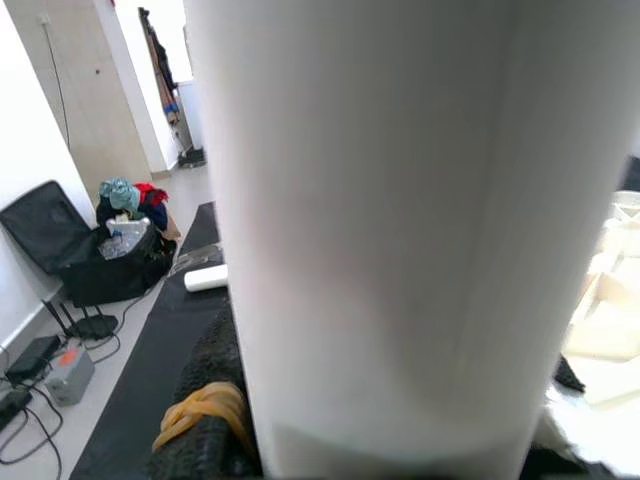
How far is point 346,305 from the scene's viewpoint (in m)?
0.05

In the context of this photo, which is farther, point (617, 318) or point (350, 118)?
point (617, 318)

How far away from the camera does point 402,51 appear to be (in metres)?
0.04

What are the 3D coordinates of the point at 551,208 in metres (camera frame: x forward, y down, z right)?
(0.040, -0.003, 0.022)

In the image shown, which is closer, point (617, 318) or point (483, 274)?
point (483, 274)

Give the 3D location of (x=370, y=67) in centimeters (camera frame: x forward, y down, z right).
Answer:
(3.6, -1.5, 0.4)

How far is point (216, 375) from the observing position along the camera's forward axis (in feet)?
0.22

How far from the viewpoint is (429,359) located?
0.152ft

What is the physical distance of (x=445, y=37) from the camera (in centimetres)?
3.4

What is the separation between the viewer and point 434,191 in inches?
1.52

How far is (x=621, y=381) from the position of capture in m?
0.32

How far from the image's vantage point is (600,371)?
33.5cm

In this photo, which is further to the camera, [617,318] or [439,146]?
[617,318]

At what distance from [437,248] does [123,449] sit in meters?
0.40

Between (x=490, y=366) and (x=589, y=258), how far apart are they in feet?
0.06

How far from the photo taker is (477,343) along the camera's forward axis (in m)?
0.04

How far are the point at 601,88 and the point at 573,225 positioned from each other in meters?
0.01

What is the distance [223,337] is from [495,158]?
0.188 feet

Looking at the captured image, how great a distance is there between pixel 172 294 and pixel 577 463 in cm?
54.7

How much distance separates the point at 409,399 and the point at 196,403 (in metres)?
0.03

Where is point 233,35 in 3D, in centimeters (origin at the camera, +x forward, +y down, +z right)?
(3.9, -2.0, -0.9)
